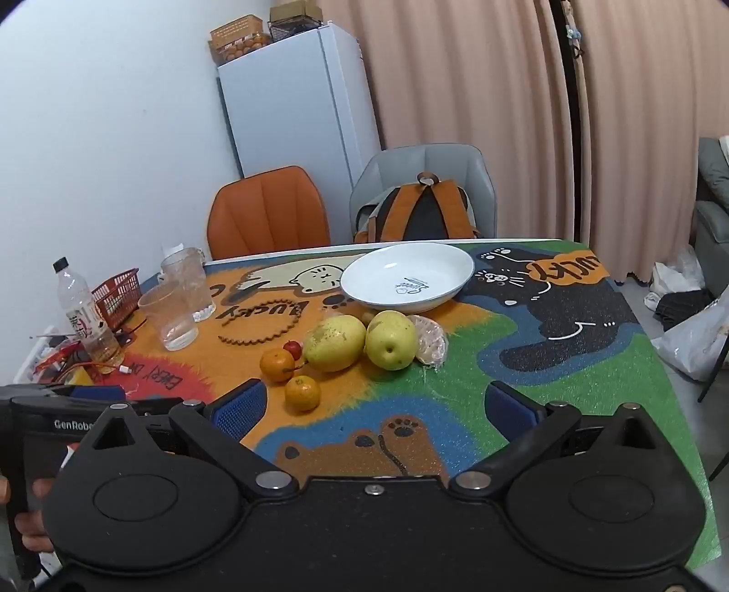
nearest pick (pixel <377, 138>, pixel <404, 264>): pixel <404, 264>
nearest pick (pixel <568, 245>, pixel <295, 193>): pixel <568, 245>
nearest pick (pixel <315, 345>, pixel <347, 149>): pixel <315, 345>
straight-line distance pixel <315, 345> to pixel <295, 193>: 1014 mm
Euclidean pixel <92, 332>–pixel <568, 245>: 908 mm
